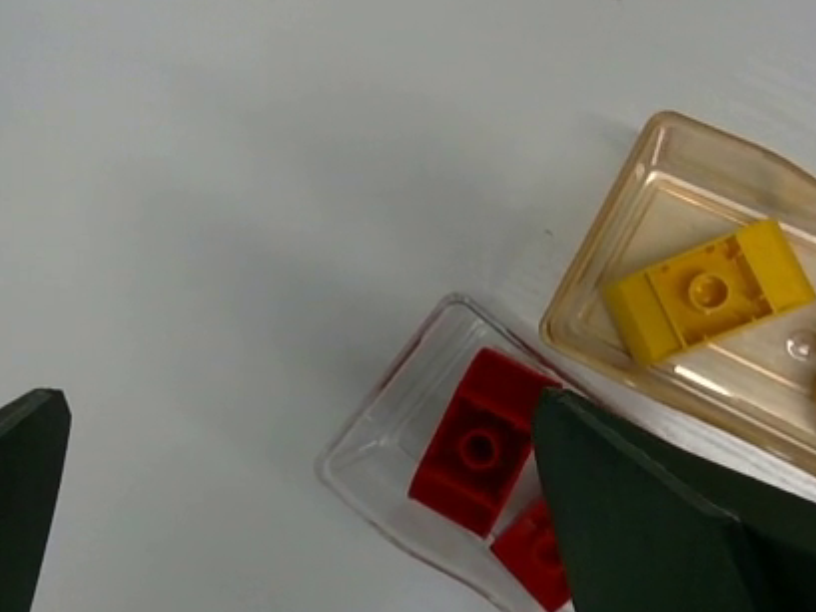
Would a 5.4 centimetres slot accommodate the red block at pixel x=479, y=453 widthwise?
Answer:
yes
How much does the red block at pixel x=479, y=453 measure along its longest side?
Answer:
5.8 centimetres
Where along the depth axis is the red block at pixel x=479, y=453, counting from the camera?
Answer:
27.2 centimetres
